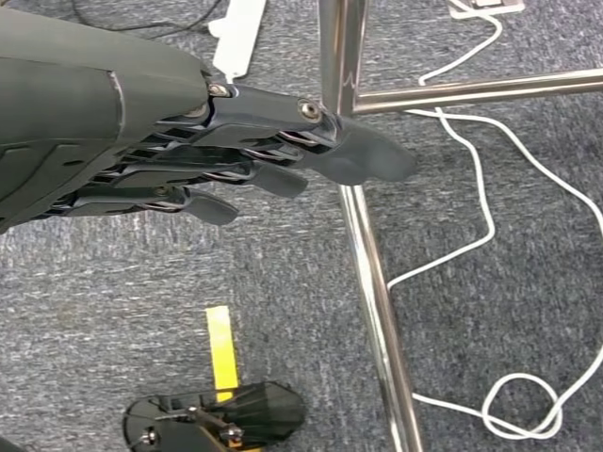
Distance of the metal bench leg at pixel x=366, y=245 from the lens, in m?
approx. 0.062 metres
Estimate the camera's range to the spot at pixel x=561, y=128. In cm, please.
approx. 7.1 centimetres
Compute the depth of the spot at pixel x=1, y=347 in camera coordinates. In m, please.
approx. 0.057 metres
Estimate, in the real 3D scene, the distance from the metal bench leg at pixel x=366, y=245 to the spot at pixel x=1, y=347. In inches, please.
approx. 2.2 inches
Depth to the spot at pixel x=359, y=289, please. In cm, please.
approx. 6.2 centimetres
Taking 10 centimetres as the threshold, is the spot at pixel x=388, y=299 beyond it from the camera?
no
